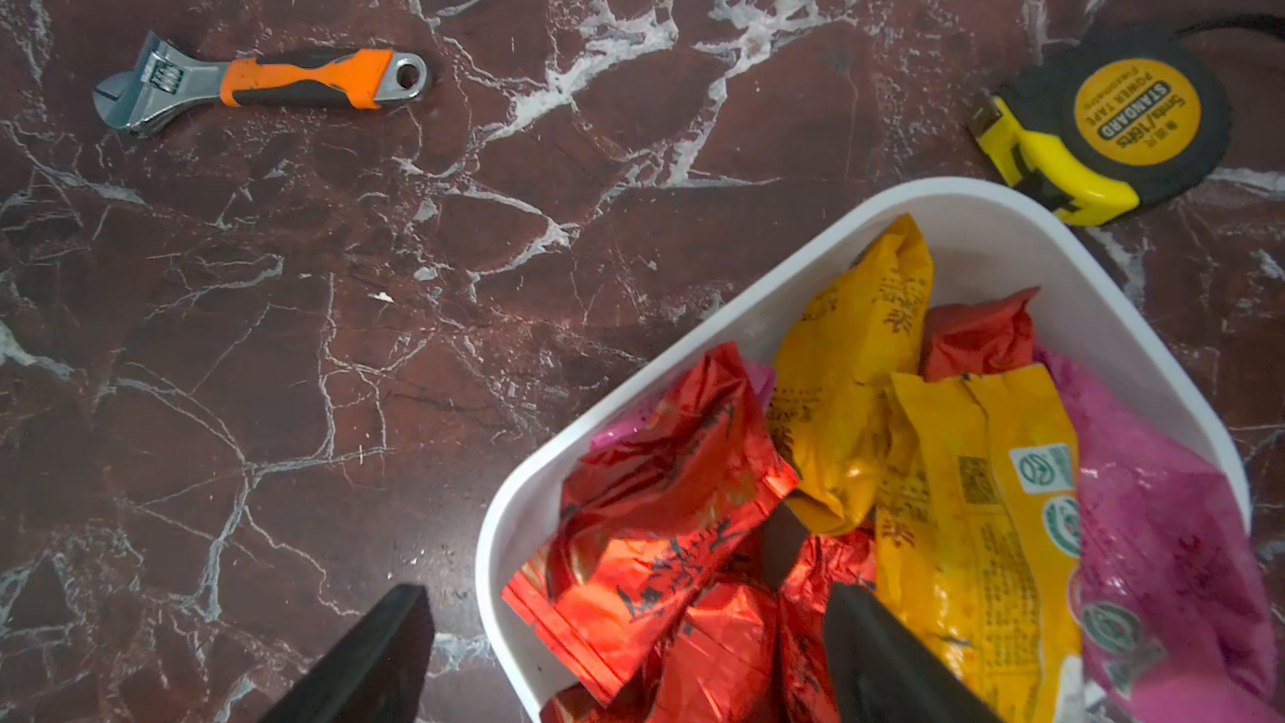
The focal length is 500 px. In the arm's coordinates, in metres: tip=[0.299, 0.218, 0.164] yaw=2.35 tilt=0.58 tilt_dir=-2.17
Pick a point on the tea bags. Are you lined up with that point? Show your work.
Tea bags: at (695, 525)
Going straight down, the gripper lands at: (654, 507)
Offset right in the picture ≈ 0.014 m
Offset up in the picture ≈ -0.006 m
Picture right, in the arm's axes = (cos(yaw), sin(yaw)) = (cos(2.35), sin(2.35)) = (-0.703, 0.711)
Picture up, in the arm's axes = (-sin(yaw), cos(yaw)) = (-0.711, -0.703)
Move = offset right × picture right + offset up × picture up = 0.014 × (-0.703, 0.711) + (-0.006) × (-0.711, -0.703) = (-0.006, 0.014) m
Goal = tip + move = (0.299, 0.218) + (-0.006, 0.014) = (0.293, 0.232) m
Length of the move = √((-0.006)² + 0.014²) = 0.015 m
Lined up (within 0.02 m)? 0.015 < 0.02, so yes
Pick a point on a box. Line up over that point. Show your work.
Box: at (947, 193)
Going straight down, the gripper lands at: (654, 507)
Offset right in the picture ≈ 0.101 m
Offset up in the picture ≈ 0.102 m
Picture right, in the arm's axes = (cos(yaw), sin(yaw)) = (cos(2.35), sin(2.35)) = (-0.703, 0.711)
Picture up, in the arm's axes = (-sin(yaw), cos(yaw)) = (-0.711, -0.703)
Move = offset right × picture right + offset up × picture up = 0.101 × (-0.703, 0.711) + 0.102 × (-0.711, -0.703) = (-0.144, 0.000) m
Goal = tip + move = (0.299, 0.218) + (-0.144, 0.000) = (0.155, 0.218) m
Length of the move = √((-0.144)² + 0.000²) = 0.144 m
Lined up to begin with (within 0.02 m)? 0.144 ≥ 0.02, so no
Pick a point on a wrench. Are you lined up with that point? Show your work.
Wrench: at (263, 80)
Going straight down, the gripper lands at: (654, 507)
Offset right in the picture ≈ -0.215 m
Offset up in the picture ≈ 0.190 m
Picture right, in the arm's axes = (cos(yaw), sin(yaw)) = (cos(2.35), sin(2.35)) = (-0.703, 0.711)
Picture up, in the arm's axes = (-sin(yaw), cos(yaw)) = (-0.711, -0.703)
Move = offset right × picture right + offset up × picture up = -0.215 × (-0.703, 0.711) + 0.190 × (-0.711, -0.703) = (0.016, -0.286) m
Goal = tip + move = (0.299, 0.218) + (0.016, -0.286) = (0.315, -0.068) m
Length of the move = √(0.016² + (-0.286)²) = 0.286 m
Lined up (within 0.02 m)? 0.286 ≥ 0.02, so no
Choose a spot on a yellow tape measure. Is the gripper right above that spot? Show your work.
Yellow tape measure: at (1108, 118)
Going straight down, the gripper lands at: (654, 507)
Offset right in the picture ≈ 0.176 m
Offset up in the picture ≈ 0.138 m
Picture right, in the arm's axes = (cos(yaw), sin(yaw)) = (cos(2.35), sin(2.35)) = (-0.703, 0.711)
Picture up, in the arm's axes = (-sin(yaw), cos(yaw)) = (-0.711, -0.703)
Move = offset right × picture right + offset up × picture up = 0.176 × (-0.703, 0.711) + 0.138 × (-0.711, -0.703) = (-0.222, 0.028) m
Goal = tip + move = (0.299, 0.218) + (-0.222, 0.028) = (0.077, 0.246) m
Length of the move = √((-0.222)² + 0.028²) = 0.224 m
Lined up (within 0.02 m)? 0.224 ≥ 0.02, so no
